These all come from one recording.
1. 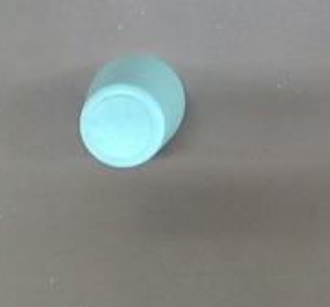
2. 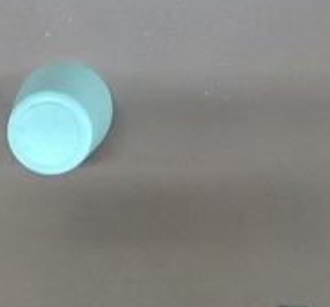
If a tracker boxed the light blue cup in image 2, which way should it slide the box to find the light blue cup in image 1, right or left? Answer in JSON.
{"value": "right"}

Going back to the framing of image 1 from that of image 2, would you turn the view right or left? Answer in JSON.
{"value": "left"}

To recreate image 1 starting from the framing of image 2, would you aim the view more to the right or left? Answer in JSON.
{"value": "left"}

